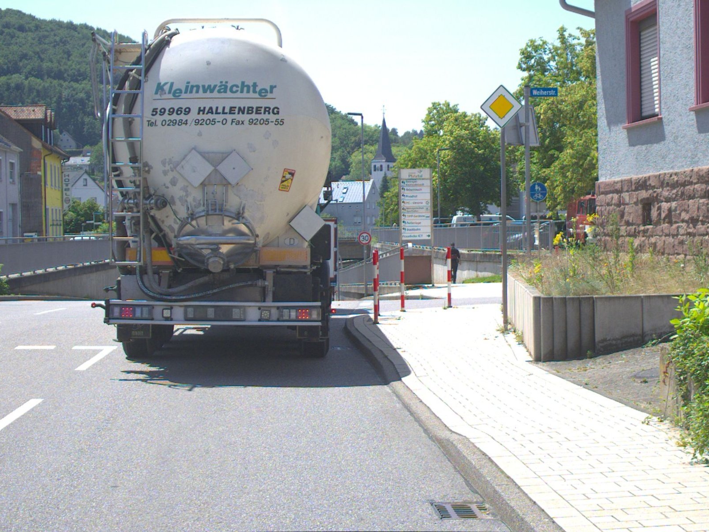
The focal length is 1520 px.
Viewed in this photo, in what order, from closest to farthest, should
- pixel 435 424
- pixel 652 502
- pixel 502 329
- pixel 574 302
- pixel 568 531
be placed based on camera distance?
pixel 568 531, pixel 652 502, pixel 435 424, pixel 574 302, pixel 502 329

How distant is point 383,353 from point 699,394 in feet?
28.5

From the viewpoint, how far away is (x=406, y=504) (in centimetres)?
864

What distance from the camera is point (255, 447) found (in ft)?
36.4

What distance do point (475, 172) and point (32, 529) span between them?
71840 millimetres

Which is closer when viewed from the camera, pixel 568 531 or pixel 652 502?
pixel 568 531

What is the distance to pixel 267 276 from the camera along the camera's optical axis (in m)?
18.8

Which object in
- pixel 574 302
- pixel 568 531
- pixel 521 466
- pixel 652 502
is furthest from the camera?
pixel 574 302

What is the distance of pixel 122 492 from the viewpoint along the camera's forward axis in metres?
9.22

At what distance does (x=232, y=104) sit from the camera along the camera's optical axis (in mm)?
15896

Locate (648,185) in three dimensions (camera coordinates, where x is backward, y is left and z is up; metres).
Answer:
(-22.27, -4.33, 1.17)

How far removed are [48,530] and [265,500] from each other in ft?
4.56

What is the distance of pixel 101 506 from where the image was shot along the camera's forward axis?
8.62 metres

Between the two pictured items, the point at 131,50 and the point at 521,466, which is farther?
the point at 131,50

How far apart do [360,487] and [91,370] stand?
327 inches

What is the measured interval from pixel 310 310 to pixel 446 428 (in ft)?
14.3

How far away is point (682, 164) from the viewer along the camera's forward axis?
20.7m

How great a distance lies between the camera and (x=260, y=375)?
16534 mm

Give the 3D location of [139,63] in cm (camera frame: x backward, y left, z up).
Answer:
(-1659, 235, 219)

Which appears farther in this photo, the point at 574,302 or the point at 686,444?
the point at 574,302

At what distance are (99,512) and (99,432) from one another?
3465mm

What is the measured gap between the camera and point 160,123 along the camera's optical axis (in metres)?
16.0

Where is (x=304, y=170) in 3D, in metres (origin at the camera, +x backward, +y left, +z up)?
(-16.21, 0.54, 1.01)
